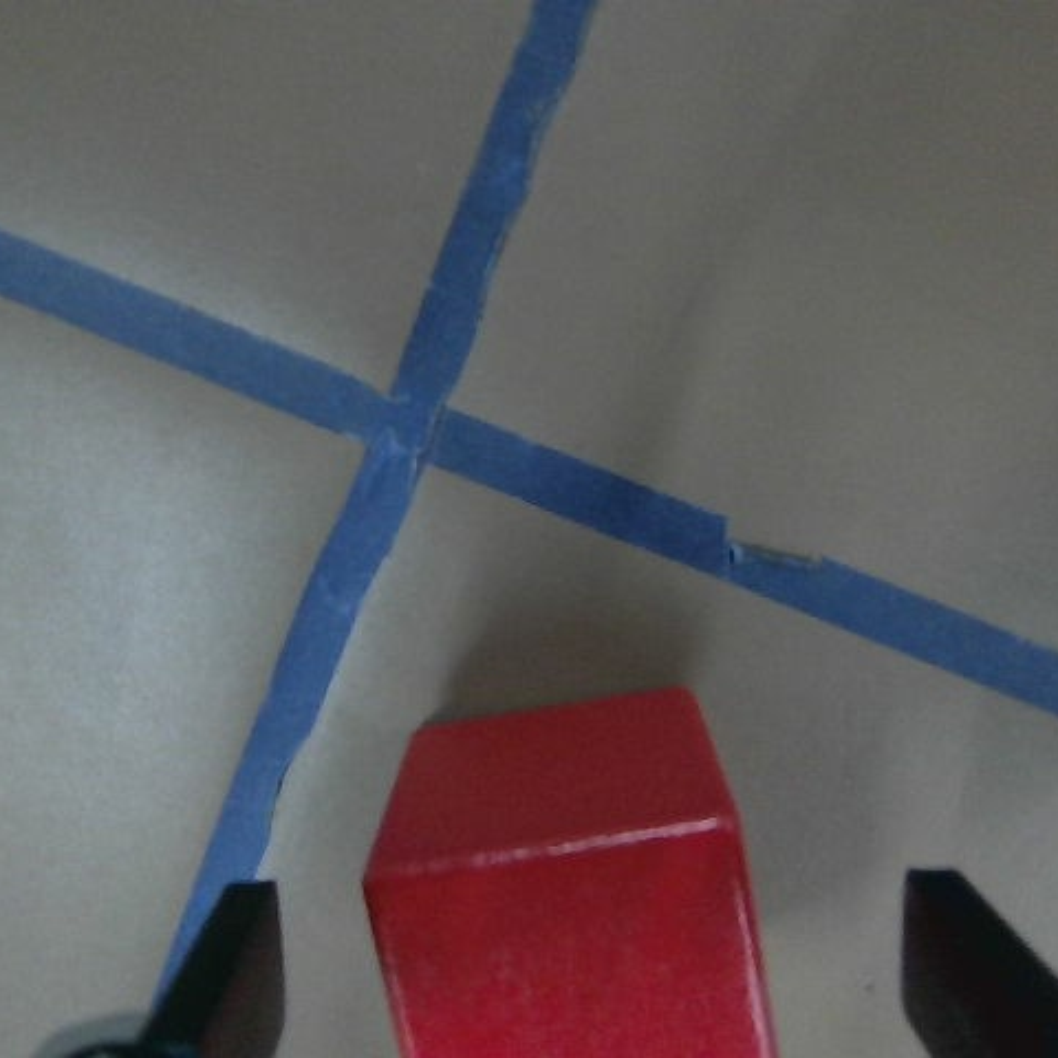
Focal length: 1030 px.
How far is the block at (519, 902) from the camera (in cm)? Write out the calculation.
True size ≈ 4.8 cm
Endpoints: (372, 925), (745, 869)
Size in the image = √((745 − 372)² + (925 − 869)²) = 377 px
Distance = focal length × true size ÷ size in the image = 1030 × 4.8 ÷ 377 = 13.1 cm
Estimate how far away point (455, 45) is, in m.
0.15
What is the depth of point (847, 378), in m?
0.16
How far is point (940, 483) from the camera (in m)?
0.16
